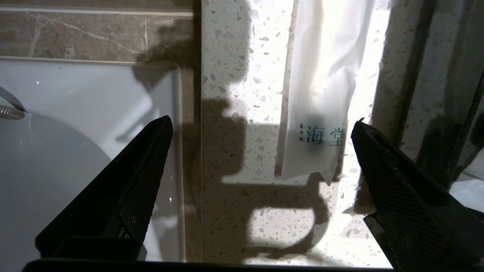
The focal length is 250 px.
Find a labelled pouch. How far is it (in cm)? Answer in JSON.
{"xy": [333, 21], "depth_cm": 13.1}
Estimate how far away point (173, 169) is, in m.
0.413
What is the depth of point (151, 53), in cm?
37.8
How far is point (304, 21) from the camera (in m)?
0.132
